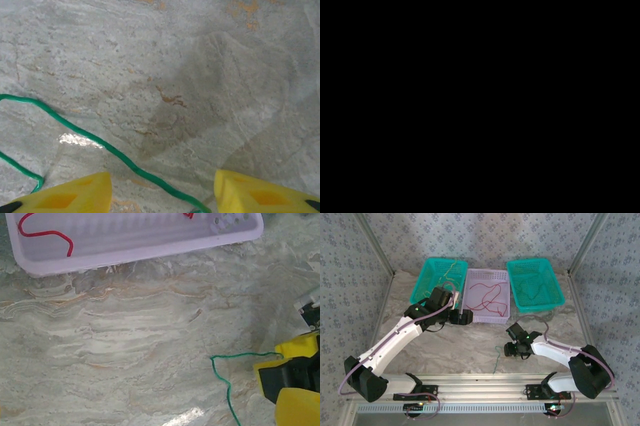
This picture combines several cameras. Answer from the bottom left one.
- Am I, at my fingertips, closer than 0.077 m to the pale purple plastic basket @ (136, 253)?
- nope
